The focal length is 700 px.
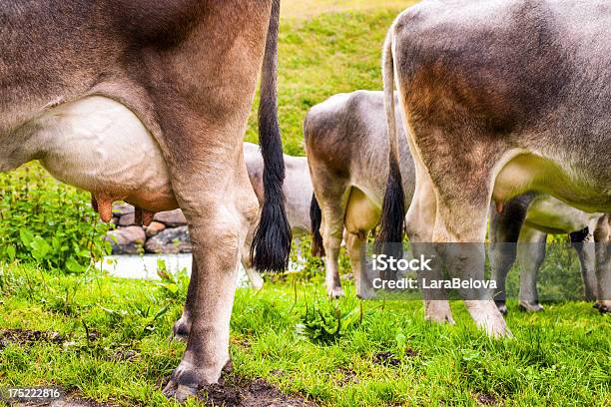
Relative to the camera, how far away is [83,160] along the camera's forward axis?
309 cm

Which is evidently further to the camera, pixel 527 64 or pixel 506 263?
pixel 506 263

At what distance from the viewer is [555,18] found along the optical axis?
4180mm

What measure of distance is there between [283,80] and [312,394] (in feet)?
63.1

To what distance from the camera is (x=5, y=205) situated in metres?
6.62

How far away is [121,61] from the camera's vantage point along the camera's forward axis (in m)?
3.03

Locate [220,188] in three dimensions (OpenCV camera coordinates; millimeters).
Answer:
(-398, -72, 3254)

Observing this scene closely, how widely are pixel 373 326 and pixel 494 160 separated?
1242 millimetres

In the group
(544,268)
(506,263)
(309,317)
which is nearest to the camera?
(309,317)

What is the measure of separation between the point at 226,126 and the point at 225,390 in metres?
1.20

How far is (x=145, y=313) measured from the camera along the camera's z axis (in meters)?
4.21

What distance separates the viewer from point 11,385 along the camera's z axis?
3.19 m

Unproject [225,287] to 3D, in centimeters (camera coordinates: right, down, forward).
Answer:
(-38, 39, 326)

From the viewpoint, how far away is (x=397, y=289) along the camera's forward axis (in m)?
6.64

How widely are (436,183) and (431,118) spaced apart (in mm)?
411

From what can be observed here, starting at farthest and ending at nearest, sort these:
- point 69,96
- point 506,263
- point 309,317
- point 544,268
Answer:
point 544,268
point 506,263
point 309,317
point 69,96

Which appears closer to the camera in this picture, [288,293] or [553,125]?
[553,125]

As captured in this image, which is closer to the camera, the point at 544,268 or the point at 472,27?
the point at 472,27

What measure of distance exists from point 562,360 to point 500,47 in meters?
1.88

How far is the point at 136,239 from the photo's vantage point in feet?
41.4

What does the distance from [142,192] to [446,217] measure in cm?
203

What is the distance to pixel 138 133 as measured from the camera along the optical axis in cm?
314

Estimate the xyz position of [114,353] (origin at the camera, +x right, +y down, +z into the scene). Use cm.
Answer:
(-97, 76, 354)
